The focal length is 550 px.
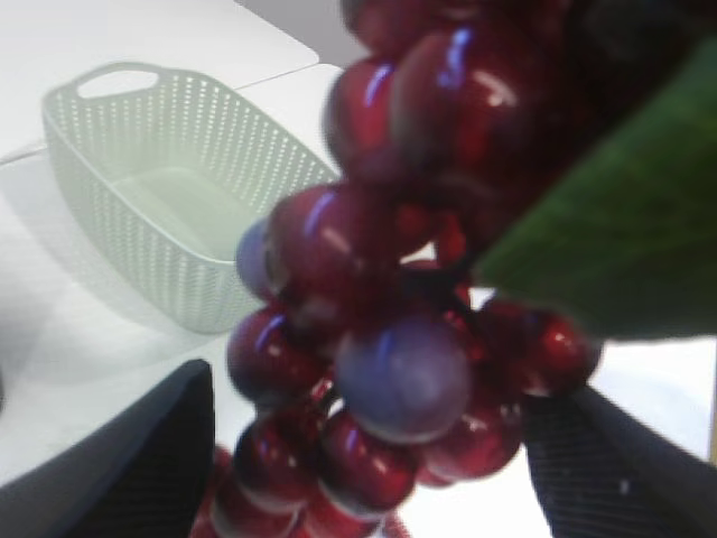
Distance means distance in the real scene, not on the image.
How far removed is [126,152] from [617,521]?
0.470 m

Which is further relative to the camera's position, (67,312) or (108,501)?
(67,312)

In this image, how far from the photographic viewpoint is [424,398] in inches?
3.37

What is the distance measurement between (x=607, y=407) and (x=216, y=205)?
437 mm

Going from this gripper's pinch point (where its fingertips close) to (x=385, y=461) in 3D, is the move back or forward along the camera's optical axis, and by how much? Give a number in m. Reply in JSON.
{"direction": "back", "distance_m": 0.019}

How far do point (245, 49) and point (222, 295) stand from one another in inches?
19.12

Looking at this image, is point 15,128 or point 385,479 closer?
point 385,479

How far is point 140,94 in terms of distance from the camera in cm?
45.1

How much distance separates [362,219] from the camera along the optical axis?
9.0cm

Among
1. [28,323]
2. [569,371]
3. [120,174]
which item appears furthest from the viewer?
[120,174]

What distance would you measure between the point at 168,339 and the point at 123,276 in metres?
0.061

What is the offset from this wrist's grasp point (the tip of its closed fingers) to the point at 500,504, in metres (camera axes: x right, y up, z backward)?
(0.092, -0.138, -0.250)

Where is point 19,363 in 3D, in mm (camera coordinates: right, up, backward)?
(-207, -69, -339)

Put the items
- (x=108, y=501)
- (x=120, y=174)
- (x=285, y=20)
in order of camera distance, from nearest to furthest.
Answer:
1. (x=108, y=501)
2. (x=120, y=174)
3. (x=285, y=20)

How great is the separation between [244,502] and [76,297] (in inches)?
12.78

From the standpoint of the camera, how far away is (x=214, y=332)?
393 millimetres

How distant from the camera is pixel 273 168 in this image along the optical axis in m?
0.471

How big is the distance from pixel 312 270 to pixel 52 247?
385 millimetres

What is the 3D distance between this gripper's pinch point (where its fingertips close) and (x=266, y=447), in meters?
0.025

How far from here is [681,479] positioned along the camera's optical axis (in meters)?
0.074

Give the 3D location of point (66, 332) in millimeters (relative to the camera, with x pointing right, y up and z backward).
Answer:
(-191, -53, -363)

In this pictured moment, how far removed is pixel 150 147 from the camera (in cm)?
48.4

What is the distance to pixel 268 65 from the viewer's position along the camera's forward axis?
0.724 m

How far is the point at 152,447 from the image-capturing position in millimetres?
88

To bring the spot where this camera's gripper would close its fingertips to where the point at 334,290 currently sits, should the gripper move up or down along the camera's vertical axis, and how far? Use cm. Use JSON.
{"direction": "up", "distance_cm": 2.5}

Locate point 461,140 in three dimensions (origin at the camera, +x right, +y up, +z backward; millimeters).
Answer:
(14, 15, -75)

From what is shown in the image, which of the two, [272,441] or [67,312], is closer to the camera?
[272,441]
